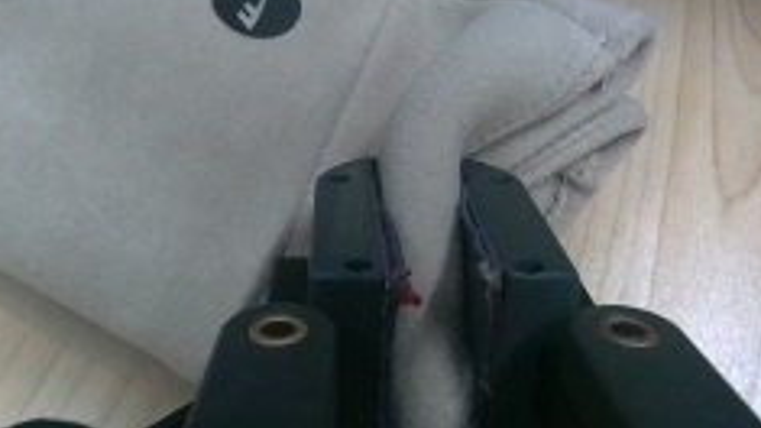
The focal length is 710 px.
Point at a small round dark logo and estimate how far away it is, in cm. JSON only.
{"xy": [257, 8], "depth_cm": 14.1}
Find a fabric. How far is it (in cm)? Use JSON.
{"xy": [56, 47], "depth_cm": 13.1}
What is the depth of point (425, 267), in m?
0.092
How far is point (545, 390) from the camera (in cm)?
7.8
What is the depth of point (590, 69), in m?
0.123
